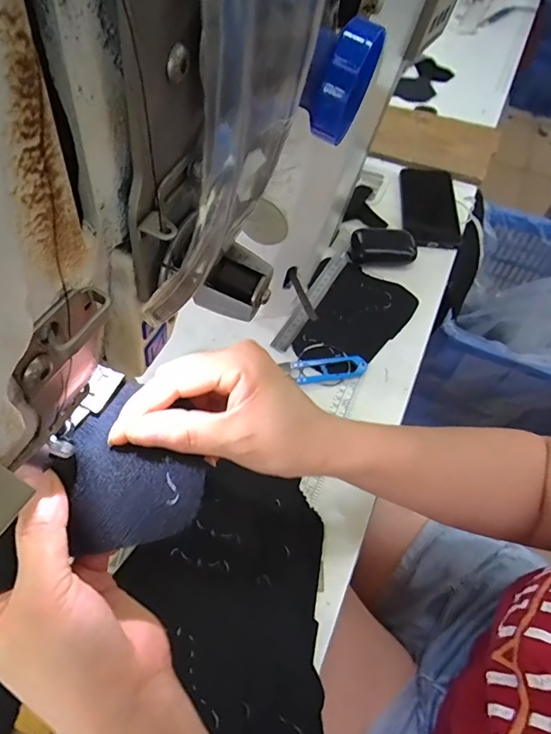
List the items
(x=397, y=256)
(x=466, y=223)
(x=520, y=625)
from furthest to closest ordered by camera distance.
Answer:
1. (x=466, y=223)
2. (x=397, y=256)
3. (x=520, y=625)

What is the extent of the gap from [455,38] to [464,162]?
940 millimetres

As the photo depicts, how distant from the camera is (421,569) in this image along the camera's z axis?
1.724 ft

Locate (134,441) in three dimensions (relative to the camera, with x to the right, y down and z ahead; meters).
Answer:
(-0.071, 0.038, 0.227)

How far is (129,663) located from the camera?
0.200 m

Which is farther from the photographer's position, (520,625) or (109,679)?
(520,625)

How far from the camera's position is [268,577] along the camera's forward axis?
0.360m

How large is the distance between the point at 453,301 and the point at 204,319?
1.113 feet

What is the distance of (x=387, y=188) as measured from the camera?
71.1 centimetres

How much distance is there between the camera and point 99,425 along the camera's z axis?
0.236 m

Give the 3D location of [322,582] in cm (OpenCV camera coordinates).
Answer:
(3.9, 17.9, 37.2)

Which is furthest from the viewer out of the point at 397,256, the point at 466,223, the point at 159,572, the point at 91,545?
the point at 466,223

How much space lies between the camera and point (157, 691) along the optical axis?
208 mm

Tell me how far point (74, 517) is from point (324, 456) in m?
0.134

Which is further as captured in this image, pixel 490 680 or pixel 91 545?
pixel 490 680

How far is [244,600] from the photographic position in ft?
1.144

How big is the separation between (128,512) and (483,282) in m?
1.230

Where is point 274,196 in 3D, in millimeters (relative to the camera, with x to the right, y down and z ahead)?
(-1, -143, 375)

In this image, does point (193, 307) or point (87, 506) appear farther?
point (193, 307)

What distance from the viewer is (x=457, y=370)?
831 mm

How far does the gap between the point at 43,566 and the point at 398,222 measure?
60.3 cm

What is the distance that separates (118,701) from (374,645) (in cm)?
35.7

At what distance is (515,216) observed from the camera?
3.425ft
